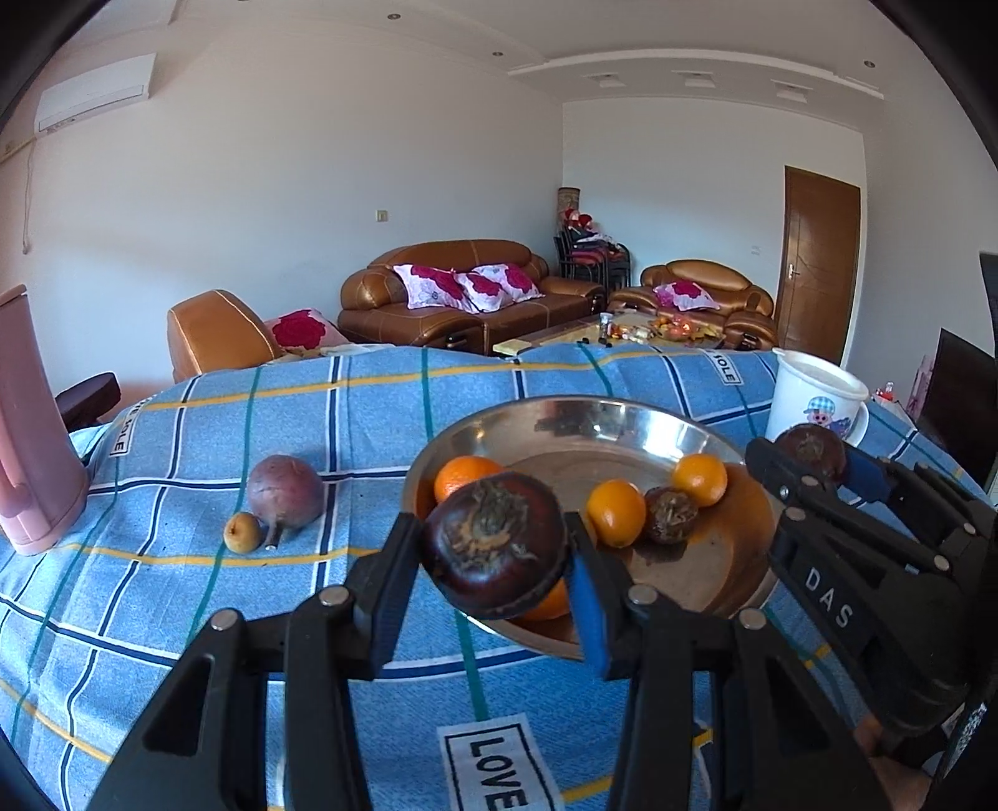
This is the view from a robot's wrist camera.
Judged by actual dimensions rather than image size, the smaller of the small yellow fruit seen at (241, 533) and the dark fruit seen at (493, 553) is the small yellow fruit.
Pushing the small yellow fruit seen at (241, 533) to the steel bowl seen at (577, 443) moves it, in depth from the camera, farther
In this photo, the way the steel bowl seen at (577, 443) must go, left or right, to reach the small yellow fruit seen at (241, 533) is left.
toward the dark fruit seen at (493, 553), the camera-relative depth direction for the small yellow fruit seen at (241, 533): closer
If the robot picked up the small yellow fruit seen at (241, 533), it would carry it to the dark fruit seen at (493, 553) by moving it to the right in the frame.
